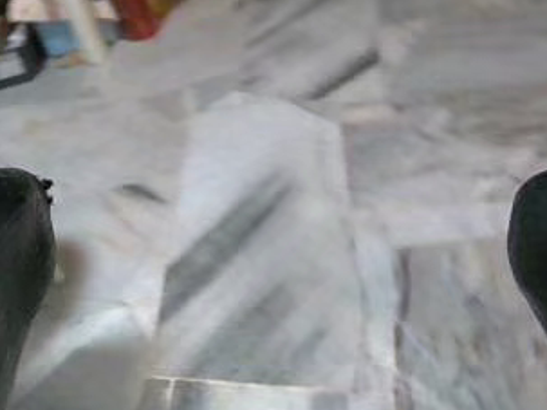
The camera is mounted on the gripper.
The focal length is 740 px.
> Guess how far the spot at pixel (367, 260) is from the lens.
1157 millimeters
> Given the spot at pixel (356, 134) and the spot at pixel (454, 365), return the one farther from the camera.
The spot at pixel (356, 134)
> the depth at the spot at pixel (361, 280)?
1129 millimeters
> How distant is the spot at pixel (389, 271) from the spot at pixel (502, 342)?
198 millimeters
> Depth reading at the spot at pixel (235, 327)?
1112 millimeters
